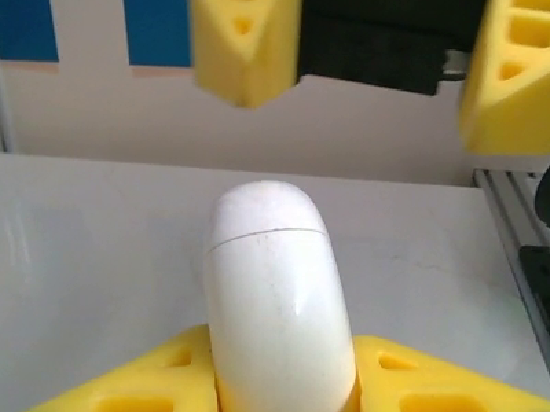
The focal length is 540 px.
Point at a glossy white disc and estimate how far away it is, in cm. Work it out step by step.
Location: (281, 315)
Opposite edges: (210, 343), (348, 323)
Apparent span = √((348 − 210)² + (343 − 323)²) = 139 px
Physical span ≈ 1.9 cm
Distance = focal length × physical span / apparent span = 540 × 1.9 / 139 = 7.4 cm
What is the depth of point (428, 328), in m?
0.45
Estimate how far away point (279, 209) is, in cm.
8.1
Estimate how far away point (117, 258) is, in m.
0.54
